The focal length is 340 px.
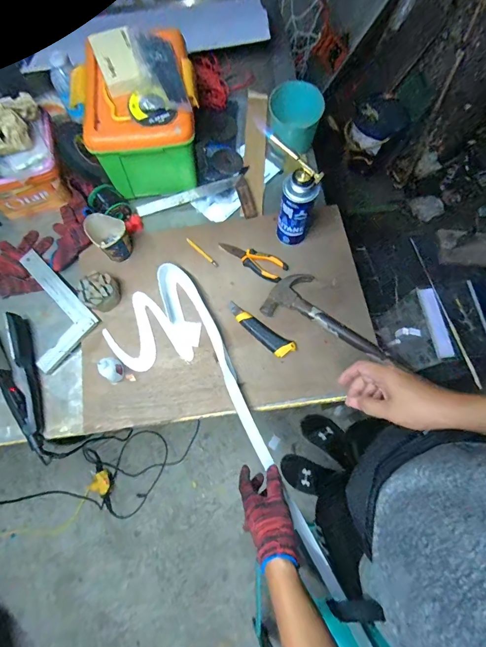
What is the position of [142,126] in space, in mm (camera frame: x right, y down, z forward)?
(-190, -373, 653)

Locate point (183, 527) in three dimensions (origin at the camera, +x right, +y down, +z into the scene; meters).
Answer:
(-0.218, 0.750, 1.267)

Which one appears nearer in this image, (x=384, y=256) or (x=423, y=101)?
(x=384, y=256)

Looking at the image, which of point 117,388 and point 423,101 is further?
point 423,101

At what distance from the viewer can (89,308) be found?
2.353 ft

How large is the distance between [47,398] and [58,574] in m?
0.935

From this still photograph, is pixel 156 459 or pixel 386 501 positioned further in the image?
pixel 156 459

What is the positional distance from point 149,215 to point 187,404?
452 mm

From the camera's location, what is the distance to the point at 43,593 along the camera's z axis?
1191 mm

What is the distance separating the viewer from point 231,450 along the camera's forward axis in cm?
135.1

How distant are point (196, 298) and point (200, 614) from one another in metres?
1.148

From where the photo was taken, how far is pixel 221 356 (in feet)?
2.245

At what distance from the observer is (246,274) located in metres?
0.743

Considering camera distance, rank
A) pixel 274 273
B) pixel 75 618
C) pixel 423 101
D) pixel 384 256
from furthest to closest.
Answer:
pixel 423 101 > pixel 75 618 > pixel 384 256 > pixel 274 273

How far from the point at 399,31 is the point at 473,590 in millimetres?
1773

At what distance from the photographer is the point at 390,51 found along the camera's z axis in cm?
139.7

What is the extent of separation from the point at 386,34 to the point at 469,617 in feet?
5.984

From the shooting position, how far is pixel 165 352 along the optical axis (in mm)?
702

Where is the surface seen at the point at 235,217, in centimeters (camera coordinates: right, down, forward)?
(-1.6, -24.5, 79.3)

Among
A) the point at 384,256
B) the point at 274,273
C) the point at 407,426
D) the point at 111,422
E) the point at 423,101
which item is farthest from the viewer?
the point at 423,101

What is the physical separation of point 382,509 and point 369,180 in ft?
5.069

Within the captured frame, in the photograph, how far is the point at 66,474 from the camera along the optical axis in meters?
1.274

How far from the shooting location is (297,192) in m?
0.614
